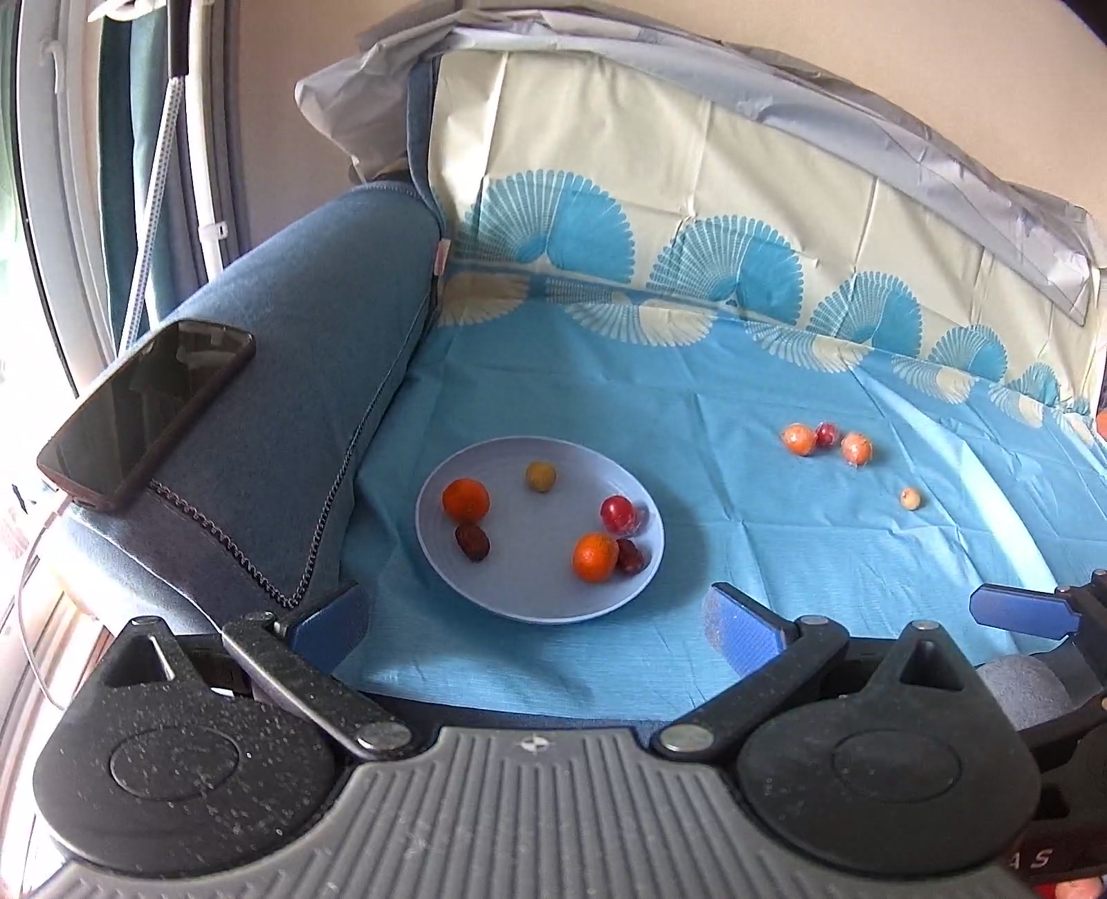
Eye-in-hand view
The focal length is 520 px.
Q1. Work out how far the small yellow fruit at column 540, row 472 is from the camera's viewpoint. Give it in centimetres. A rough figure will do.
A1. 45 cm

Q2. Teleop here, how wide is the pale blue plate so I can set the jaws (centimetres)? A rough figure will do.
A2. 20 cm

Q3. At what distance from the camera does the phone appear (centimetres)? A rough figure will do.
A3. 20 cm

